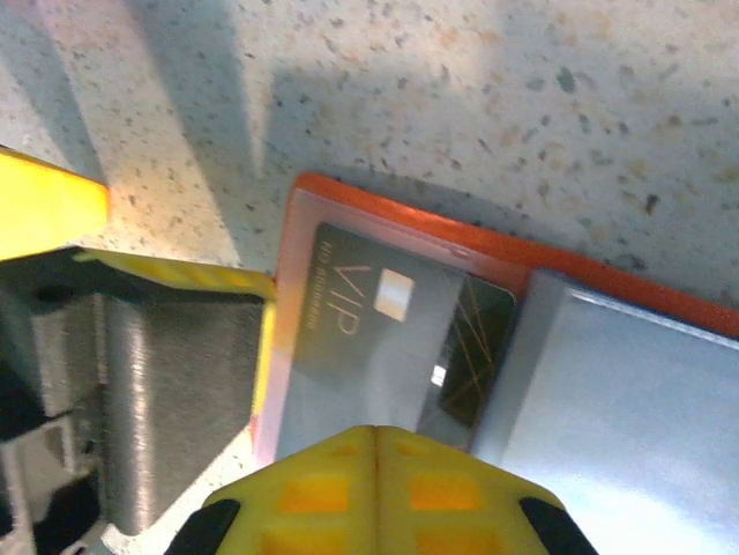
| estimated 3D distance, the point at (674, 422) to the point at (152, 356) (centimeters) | 9.9 |
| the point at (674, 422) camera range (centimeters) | 8.7 |
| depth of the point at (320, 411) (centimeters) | 13.7 |
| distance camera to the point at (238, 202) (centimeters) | 14.4 |
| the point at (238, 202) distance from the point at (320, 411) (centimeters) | 7.0 |
